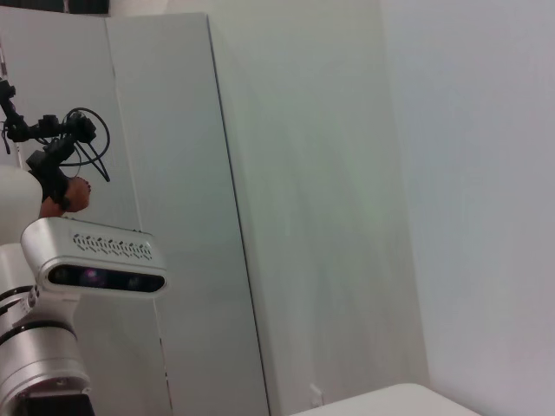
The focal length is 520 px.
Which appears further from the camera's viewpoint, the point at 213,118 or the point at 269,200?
the point at 213,118

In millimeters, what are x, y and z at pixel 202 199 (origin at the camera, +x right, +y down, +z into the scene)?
(-296, -36, 1918)

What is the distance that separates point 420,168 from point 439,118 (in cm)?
8.2

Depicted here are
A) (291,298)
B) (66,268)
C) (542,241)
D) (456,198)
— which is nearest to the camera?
(66,268)

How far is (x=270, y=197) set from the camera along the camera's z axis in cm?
163.4

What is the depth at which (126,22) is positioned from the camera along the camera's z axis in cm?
183.1

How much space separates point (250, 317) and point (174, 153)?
2.211 ft

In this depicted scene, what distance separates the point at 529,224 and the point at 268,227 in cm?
114.6

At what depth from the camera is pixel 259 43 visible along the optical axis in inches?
59.57

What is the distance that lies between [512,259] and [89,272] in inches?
18.30

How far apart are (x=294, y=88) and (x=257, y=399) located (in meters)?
1.237

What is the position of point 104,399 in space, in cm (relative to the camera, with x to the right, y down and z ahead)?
(-63.5, 67.7, 188.4)

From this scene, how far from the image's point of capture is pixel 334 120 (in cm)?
120.0

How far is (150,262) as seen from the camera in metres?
0.445

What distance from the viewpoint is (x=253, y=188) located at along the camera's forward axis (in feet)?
5.741

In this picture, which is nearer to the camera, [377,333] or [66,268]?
[66,268]

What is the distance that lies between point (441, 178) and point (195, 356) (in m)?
1.483

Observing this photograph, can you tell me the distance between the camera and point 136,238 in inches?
17.85

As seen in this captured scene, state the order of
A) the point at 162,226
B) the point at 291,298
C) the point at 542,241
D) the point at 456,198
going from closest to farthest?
the point at 542,241 < the point at 456,198 < the point at 291,298 < the point at 162,226

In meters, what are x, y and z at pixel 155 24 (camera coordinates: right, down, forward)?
(-0.448, -0.650, 1.858)

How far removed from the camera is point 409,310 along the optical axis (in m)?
1.048

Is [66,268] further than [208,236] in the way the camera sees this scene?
No

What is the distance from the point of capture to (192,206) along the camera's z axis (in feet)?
6.263
